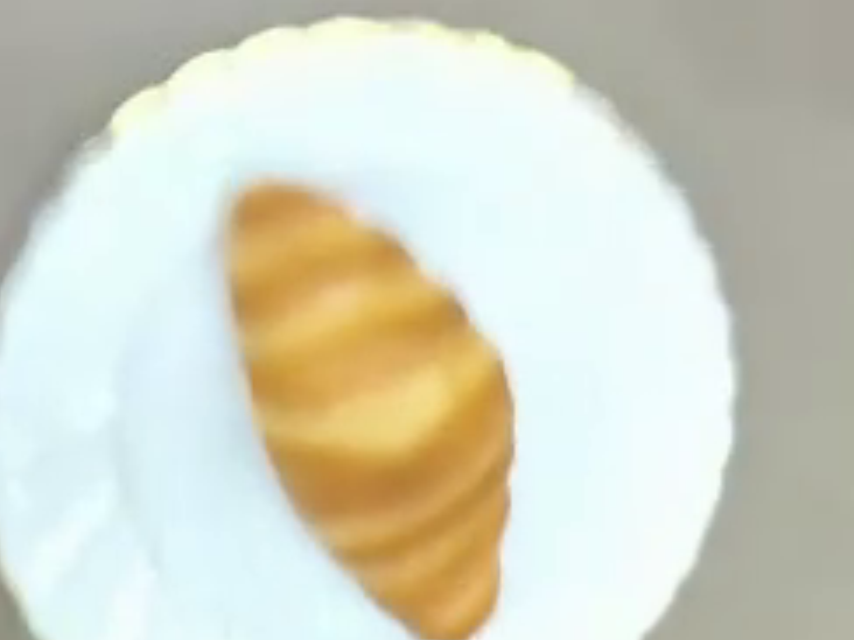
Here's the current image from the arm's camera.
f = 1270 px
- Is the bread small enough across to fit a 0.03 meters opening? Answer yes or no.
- No.
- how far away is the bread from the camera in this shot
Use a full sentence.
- The camera sees the bread at a depth of 0.319 meters.
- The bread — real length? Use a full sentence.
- The longest measurement of the bread is around 0.137 meters.
